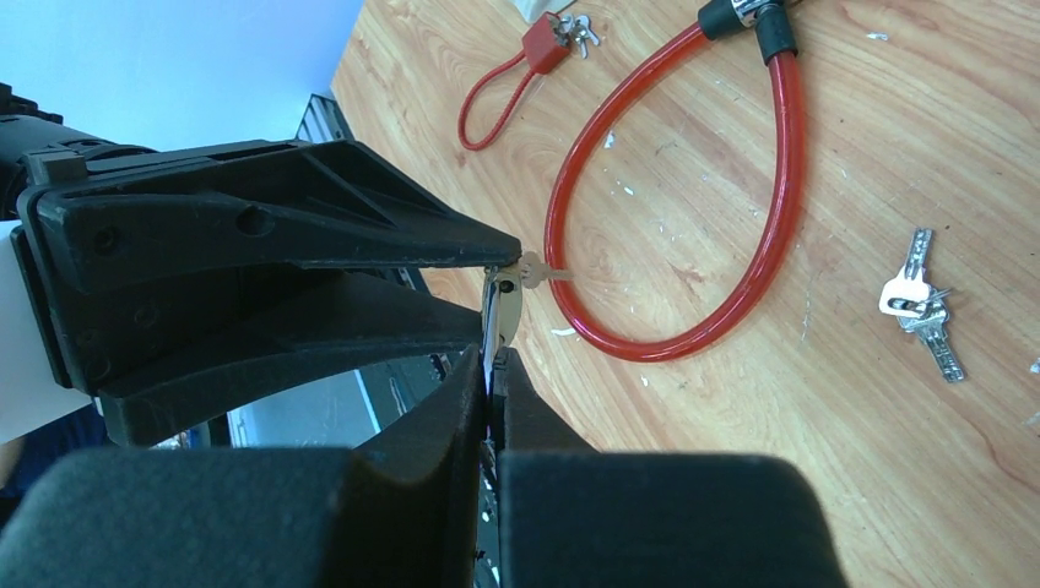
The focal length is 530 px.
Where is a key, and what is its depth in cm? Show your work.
Pixel: (904, 290)
Edge pixels: (894, 315), (930, 244)
Size in the image = sqrt((930 - 894)^2 + (315 - 244)^2) = 80 px
Actual size ≈ 3.5 cm
Distance from the camera = focal length * actual size / size in the image = 530 * 3.5 / 80 = 23.2 cm
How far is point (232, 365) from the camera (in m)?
0.161
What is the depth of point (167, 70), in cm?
67.2
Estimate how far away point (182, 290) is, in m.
0.159
